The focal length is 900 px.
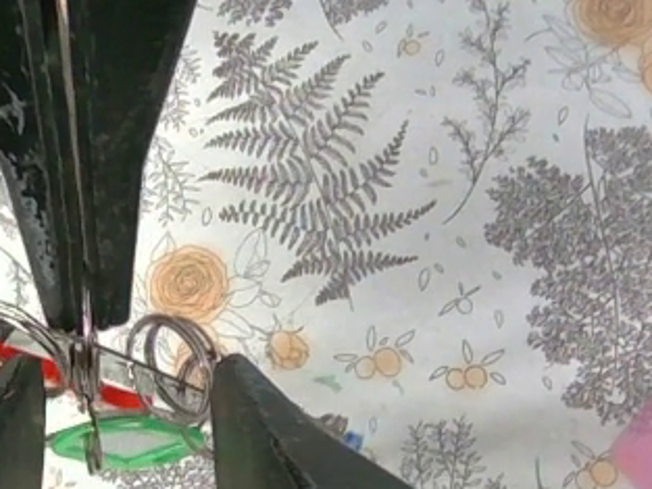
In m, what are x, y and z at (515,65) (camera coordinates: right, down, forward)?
(0.085, -0.084, 0.453)

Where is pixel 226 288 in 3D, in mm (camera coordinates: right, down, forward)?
(-48, 21, 427)

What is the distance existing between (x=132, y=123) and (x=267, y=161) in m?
0.319

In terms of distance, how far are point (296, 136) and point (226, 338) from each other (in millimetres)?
106

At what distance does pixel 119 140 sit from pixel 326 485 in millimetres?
63

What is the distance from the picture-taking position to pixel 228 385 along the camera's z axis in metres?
0.128

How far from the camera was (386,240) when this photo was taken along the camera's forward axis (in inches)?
16.91

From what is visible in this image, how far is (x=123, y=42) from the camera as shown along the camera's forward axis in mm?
119

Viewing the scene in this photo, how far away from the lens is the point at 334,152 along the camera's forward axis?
44.5 centimetres

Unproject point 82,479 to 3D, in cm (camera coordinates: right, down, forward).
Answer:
(-11.2, 10.9, 40.2)

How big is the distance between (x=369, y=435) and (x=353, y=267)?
77 mm

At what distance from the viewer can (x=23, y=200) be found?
0.439 ft

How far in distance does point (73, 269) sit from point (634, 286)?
31.8 cm

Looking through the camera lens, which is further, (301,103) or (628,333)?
(301,103)

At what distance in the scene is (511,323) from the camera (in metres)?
0.413

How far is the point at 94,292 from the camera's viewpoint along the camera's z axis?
0.493ft

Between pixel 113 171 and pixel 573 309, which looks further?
pixel 573 309

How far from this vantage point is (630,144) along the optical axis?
43.6 centimetres

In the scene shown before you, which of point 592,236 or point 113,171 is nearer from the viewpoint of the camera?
point 113,171

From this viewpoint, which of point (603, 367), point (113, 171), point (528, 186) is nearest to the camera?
point (113, 171)

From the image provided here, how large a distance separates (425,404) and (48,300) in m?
0.276

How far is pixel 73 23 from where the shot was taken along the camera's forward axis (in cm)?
11.5

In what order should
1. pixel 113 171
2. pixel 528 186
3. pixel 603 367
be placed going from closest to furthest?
pixel 113 171
pixel 603 367
pixel 528 186
